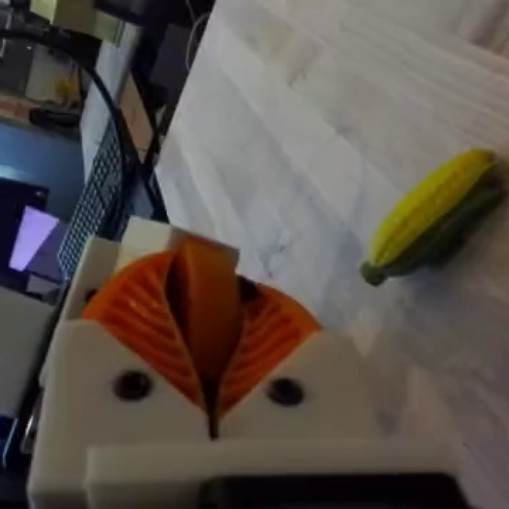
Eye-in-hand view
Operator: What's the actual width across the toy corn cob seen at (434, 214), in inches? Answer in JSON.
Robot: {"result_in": 1.6}
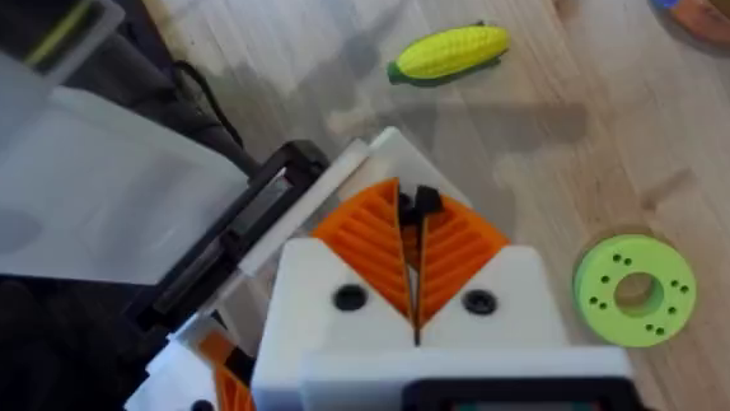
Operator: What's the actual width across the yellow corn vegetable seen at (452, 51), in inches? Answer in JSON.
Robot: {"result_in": 1.4}
